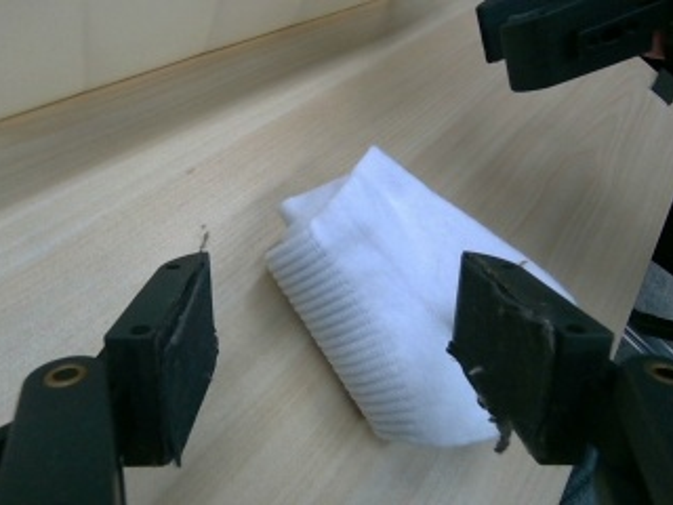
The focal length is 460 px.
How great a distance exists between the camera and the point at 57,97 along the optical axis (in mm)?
154

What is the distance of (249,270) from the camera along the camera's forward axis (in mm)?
164

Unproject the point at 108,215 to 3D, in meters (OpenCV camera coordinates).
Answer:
(-0.079, -0.013, 0.150)

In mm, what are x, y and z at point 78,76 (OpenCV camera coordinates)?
(-91, -62, 153)

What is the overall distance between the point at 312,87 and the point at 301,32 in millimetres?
40

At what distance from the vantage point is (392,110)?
24.5cm

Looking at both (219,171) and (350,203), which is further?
(219,171)

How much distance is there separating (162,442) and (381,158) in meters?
0.119

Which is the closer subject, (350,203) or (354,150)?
(350,203)

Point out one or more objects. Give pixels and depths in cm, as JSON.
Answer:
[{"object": "ribbed cloth", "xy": [400, 293], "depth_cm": 14.3}]

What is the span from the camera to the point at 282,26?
0.224m

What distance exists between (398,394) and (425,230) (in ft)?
0.176

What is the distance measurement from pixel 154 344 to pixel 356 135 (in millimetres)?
179

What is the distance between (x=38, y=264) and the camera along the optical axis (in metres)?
0.133

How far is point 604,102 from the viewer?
0.358m

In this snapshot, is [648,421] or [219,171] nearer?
[648,421]

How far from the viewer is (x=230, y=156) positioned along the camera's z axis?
7.28 inches

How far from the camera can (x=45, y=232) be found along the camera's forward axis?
138 mm
